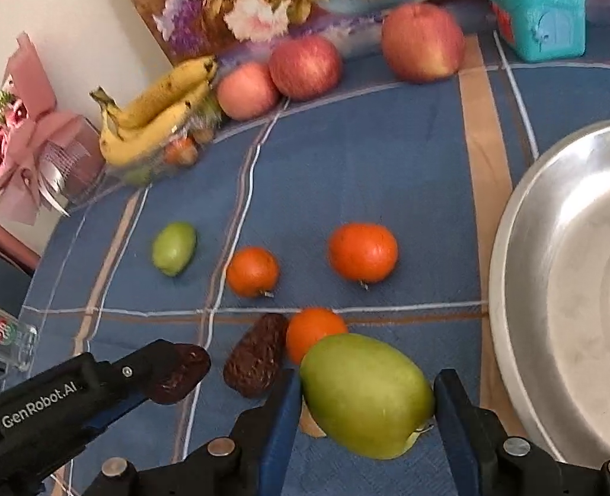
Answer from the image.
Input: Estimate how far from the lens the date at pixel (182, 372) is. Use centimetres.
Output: I'd estimate 18.6 centimetres.
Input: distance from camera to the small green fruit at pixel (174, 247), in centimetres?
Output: I'd say 31.0 centimetres.
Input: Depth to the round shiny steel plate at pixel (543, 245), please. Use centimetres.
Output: That's 16.3 centimetres.
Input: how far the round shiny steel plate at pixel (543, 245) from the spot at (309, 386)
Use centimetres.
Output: Estimated: 14.1 centimetres.
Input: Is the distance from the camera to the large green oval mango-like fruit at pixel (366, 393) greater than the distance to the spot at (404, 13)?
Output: No
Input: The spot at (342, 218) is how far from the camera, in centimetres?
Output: Somewhere near 25.6 centimetres.
